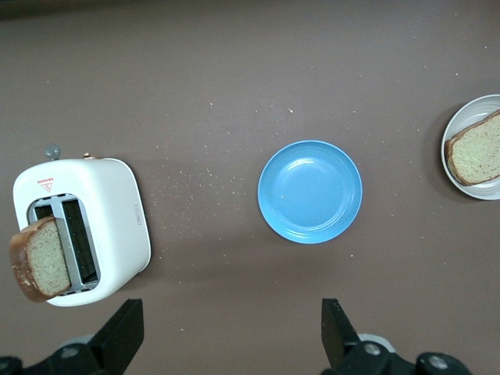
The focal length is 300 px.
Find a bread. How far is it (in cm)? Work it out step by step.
Position in the image: (37, 254)
Endpoints: (29, 225), (47, 298)
Apparent span = sqrt((47 - 29)^2 + (298 - 225)^2) = 75 px
Actual span: about 10.1 cm
Depth = focal length * actual span / apparent span = 300 * 10.1 / 75 = 40.4 cm
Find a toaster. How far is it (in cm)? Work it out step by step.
Position in the image: (91, 195)
Endpoints: (66, 159), (101, 299)
Apparent span = sqrt((101 - 66)^2 + (299 - 159)^2) = 144 px
Actual span: about 21.3 cm
Depth = focal length * actual span / apparent span = 300 * 21.3 / 144 = 44.4 cm
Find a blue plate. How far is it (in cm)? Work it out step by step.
Position in the image: (309, 183)
Endpoints: (258, 191), (362, 191)
Apparent span = 362 - 258 = 104 px
Actual span: about 19.7 cm
Depth = focal length * actual span / apparent span = 300 * 19.7 / 104 = 56.8 cm
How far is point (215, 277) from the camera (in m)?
0.61
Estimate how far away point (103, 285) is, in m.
0.45
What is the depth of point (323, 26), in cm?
57.0
